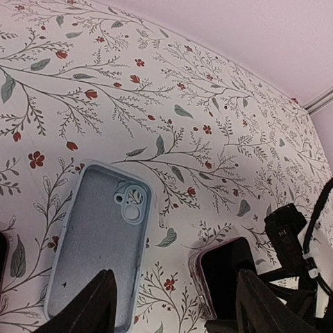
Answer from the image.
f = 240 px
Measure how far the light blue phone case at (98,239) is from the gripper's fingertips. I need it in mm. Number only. 120
